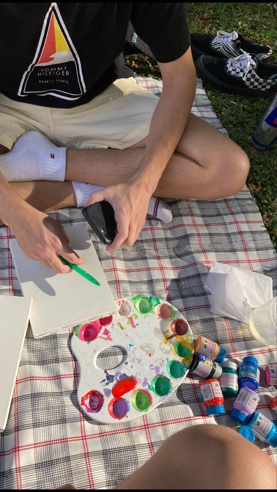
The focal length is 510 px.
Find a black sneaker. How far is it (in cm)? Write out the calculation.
Pixel: (225, 45)
Opposite edges: (191, 42), (271, 50)
Span in pixels = sqrt((271 - 191)^2 + (50 - 42)^2) = 80 px
Real span: about 26.4 cm
Depth = focal length * real span / span in pixels = 510 * 26.4 / 80 = 168.3 cm
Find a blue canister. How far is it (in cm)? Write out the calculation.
Pixel: (249, 373)
Opposite edges: (249, 388), (250, 356)
Span in pixels = sqrt((250 - 249)^2 + (388 - 356)^2) = 32 px
Real span: about 6.4 cm
Depth = focal length * real span / span in pixels = 510 * 6.4 / 32 = 102.0 cm
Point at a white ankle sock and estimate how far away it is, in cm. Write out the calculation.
Pixel: (152, 206)
Opposite edges: (74, 189), (171, 212)
Span in pixels = sqrt((171 - 74)^2 + (212 - 189)^2) = 100 px
Real span: about 23.8 cm
Depth = focal length * real span / span in pixels = 510 * 23.8 / 100 = 121.4 cm
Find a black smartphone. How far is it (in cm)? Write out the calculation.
Pixel: (101, 220)
Opposite edges: (93, 203), (112, 242)
Span in pixels = sqrt((112 - 93)^2 + (242 - 203)^2) = 43 px
Real span: about 8.5 cm
Depth = focal length * real span / span in pixels = 510 * 8.5 / 43 = 100.8 cm
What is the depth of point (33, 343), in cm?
101.2
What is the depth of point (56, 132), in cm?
118.8
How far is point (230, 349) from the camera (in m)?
1.073
